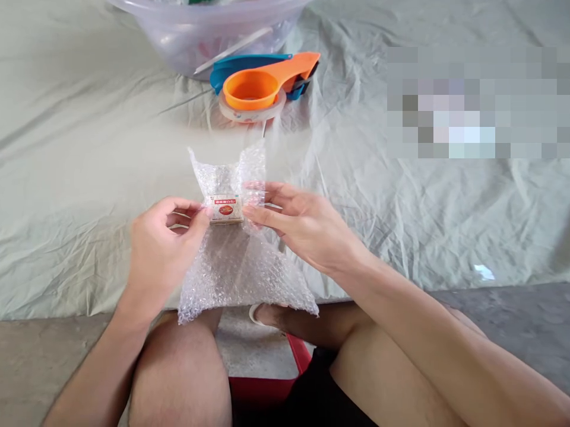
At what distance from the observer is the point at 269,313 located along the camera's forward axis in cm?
58.8

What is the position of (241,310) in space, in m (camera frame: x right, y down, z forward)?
(-0.154, 0.471, 0.674)

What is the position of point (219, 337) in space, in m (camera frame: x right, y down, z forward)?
(-0.224, 0.596, 0.636)

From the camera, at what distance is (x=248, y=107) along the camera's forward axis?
0.272m

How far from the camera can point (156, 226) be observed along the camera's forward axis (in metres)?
0.143

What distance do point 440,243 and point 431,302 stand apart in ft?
0.585

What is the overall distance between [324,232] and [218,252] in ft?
0.458

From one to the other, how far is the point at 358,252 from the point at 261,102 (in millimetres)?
282

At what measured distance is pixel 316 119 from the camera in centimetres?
34.6

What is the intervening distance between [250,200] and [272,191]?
3.3 centimetres

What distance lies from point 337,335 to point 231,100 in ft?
1.739

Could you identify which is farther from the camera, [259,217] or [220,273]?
[220,273]

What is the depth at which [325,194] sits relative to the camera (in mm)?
318

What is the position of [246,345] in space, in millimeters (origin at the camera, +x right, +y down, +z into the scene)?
(-131, 625, 660)

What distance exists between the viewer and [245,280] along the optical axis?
0.235 m

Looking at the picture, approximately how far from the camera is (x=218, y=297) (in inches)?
8.65

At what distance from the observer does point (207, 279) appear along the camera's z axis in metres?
0.221

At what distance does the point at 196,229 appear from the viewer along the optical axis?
168 millimetres

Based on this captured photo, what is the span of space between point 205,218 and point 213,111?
26.8 cm
